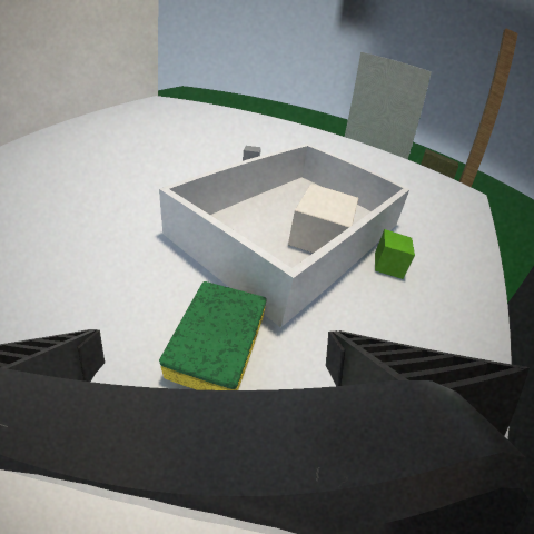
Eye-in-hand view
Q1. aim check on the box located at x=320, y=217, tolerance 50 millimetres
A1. no

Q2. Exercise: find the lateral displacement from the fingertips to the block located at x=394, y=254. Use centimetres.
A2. I'd say 17.1 centimetres to the right.

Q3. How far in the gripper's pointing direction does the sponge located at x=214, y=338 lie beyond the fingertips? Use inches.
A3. The sponge located at x=214, y=338 is 3.8 inches ahead.

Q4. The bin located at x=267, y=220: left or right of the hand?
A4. Right.

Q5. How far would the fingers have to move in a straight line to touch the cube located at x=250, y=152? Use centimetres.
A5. I'd put it at 44.2 centimetres.

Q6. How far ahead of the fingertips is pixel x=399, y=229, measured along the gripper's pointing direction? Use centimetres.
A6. 29.5 centimetres ahead.

